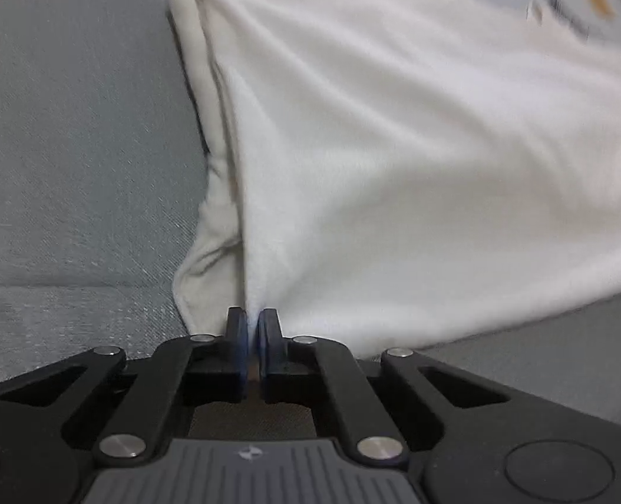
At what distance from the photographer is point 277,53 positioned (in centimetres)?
21.0

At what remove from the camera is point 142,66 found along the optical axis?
22.8cm

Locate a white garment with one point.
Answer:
(414, 137)

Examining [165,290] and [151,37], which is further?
[151,37]

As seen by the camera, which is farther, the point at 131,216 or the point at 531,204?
the point at 531,204

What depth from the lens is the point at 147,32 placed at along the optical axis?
0.768 feet

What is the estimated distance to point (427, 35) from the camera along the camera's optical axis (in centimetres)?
26.8

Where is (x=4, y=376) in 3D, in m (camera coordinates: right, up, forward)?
(-0.142, -0.063, 0.165)

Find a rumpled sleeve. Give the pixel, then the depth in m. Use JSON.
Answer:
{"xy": [207, 244], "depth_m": 0.197}

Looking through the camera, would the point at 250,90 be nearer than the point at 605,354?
Yes

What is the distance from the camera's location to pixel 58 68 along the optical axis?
21.0 cm

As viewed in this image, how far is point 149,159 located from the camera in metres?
0.215

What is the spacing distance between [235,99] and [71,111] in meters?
0.097

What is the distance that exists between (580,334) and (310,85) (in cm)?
25.1

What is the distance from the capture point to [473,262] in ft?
0.762

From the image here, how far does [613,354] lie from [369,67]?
28.5 cm

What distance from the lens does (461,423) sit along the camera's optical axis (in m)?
0.071

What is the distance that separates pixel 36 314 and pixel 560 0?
629 millimetres

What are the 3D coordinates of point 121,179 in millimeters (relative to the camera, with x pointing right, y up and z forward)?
(-97, 37, 208)
